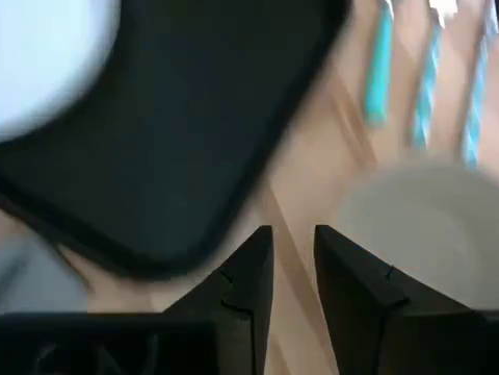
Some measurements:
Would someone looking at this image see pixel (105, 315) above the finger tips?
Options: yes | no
no
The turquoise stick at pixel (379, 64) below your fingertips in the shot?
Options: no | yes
no
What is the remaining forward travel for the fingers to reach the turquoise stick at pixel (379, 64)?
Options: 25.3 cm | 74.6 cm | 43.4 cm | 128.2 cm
25.3 cm
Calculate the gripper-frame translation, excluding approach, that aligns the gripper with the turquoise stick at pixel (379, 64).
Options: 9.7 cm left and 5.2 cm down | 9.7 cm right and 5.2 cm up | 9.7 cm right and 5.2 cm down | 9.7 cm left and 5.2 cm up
9.7 cm right and 5.2 cm up
